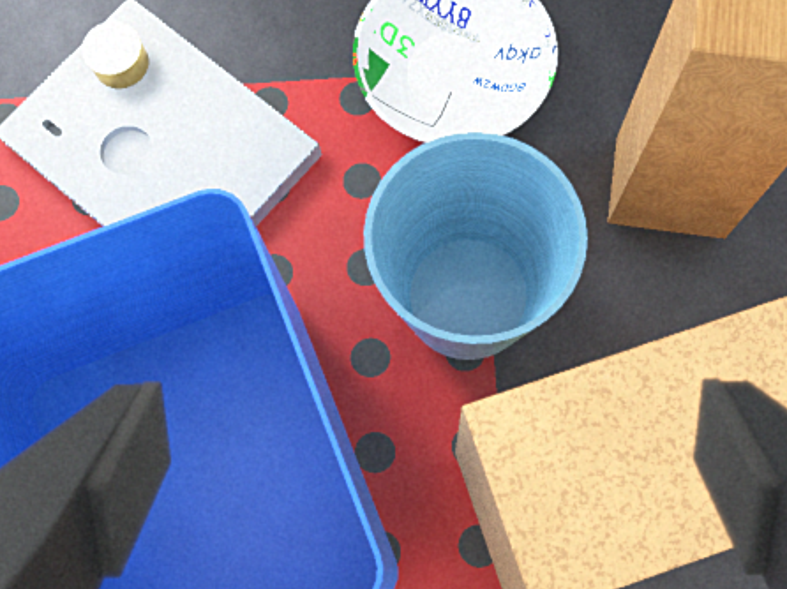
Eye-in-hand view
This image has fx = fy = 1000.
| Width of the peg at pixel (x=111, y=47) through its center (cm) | 3 |
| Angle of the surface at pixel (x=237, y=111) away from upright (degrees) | 90 |
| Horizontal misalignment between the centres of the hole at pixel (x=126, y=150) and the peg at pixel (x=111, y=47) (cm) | 5 |
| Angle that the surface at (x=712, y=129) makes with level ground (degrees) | 90 |
